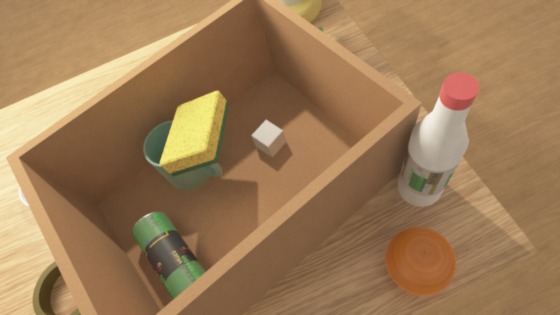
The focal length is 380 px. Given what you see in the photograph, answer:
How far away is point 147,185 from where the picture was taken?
2.010ft

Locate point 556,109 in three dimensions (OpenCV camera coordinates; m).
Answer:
(0.930, -0.161, 1.272)

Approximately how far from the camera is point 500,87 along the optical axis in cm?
134.4

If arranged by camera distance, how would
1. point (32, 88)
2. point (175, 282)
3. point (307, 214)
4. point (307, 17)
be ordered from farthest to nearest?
1. point (32, 88)
2. point (307, 17)
3. point (175, 282)
4. point (307, 214)

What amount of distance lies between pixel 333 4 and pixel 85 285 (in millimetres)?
634

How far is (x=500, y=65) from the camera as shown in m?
1.386

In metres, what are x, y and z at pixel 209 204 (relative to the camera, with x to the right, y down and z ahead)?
(-0.109, 0.071, 0.579)

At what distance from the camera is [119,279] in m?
0.470

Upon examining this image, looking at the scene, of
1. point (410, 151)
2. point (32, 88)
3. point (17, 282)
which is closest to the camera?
point (410, 151)

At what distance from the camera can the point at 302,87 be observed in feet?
2.044

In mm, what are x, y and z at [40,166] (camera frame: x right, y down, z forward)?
(-313, 12, 494)

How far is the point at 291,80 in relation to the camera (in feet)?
2.112

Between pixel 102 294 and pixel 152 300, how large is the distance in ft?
0.422

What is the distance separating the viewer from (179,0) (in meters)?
1.852

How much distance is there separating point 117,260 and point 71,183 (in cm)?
13.6

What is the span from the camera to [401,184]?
0.517 metres

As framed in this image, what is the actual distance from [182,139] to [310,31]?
213mm

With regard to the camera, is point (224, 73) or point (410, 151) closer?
point (410, 151)

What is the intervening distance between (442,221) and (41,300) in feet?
1.868

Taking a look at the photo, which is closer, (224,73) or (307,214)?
(307,214)

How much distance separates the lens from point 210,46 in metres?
0.548

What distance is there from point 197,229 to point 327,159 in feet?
0.733
